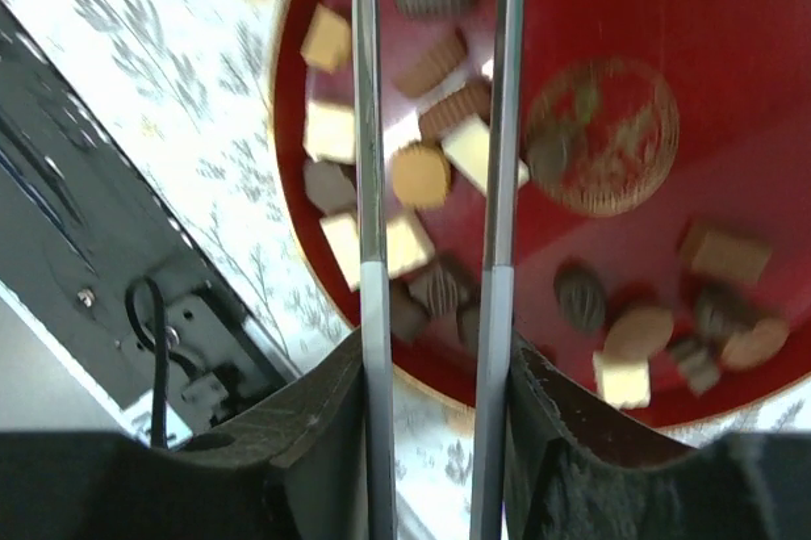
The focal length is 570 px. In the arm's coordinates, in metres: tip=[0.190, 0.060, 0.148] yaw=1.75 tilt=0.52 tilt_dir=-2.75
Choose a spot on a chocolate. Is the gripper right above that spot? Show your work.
Chocolate: pixel (580, 292)
Spot straight below the gripper: (474, 201)
Offset right in the image ≈ 0.053 m
Offset up in the image ≈ -0.040 m
Image right, in the arm's axes = (cos(yaw), sin(yaw)) = (cos(1.75), sin(1.75)) = (-0.178, 0.984)
Image up, in the arm's axes = (-sin(yaw), cos(yaw)) = (-0.984, -0.178)
Move = offset right * image right + offset up * image up = 0.053 * (-0.178, 0.984) + (-0.040) * (-0.984, -0.178) = (0.030, 0.059) m
Goal = tip + move = (0.190, 0.060) + (0.030, 0.059) = (0.220, 0.119) m
Length of the move = sqrt(0.030^2 + 0.059^2) = 0.066 m
Lined up (within 0.02 m)? 0.066 >= 0.02, so no
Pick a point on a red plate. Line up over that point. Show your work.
Red plate: pixel (801, 53)
Spot straight below the gripper: (474, 201)
Offset right in the image ≈ 0.139 m
Offset up in the image ≈ 0.069 m
Image right, in the arm's axes = (cos(yaw), sin(yaw)) = (cos(1.75), sin(1.75)) = (-0.178, 0.984)
Image up, in the arm's axes = (-sin(yaw), cos(yaw)) = (-0.984, -0.178)
Move = offset right * image right + offset up * image up = 0.139 * (-0.178, 0.984) + 0.069 * (-0.984, -0.178) = (-0.093, 0.124) m
Goal = tip + move = (0.190, 0.060) + (-0.093, 0.124) = (0.097, 0.184) m
Length of the move = sqrt((-0.093)^2 + 0.124^2) = 0.155 m
Lined up before the move (within 0.02 m)? 0.155 >= 0.02, so no
